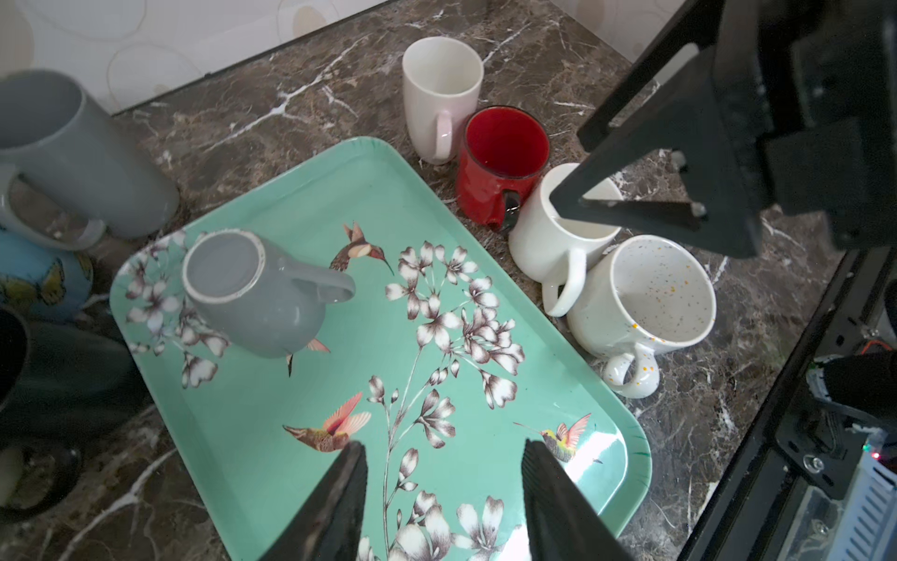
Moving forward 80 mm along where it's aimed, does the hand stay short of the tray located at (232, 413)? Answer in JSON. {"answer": true}
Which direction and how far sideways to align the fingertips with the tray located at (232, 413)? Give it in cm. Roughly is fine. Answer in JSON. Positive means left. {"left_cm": 18}
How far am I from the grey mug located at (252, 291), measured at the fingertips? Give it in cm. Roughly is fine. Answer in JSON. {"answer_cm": 17}
